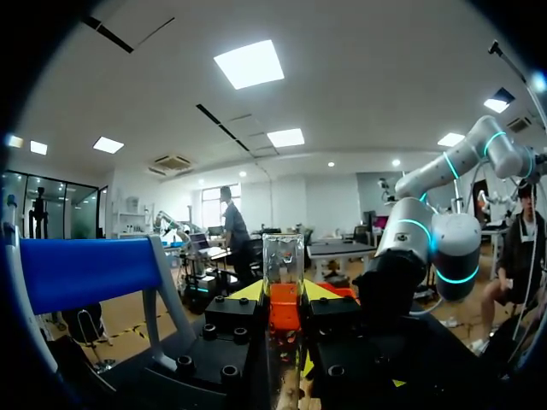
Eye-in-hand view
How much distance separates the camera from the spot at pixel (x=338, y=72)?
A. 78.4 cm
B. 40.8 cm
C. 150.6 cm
C

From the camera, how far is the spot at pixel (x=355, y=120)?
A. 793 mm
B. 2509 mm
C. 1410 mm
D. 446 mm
B

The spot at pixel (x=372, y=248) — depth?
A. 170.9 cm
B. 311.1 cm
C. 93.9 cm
A

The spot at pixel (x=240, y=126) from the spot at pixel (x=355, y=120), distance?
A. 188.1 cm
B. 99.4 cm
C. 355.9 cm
A

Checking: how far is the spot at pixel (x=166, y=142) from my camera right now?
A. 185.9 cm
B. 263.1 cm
B

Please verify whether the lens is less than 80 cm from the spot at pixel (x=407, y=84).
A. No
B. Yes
A

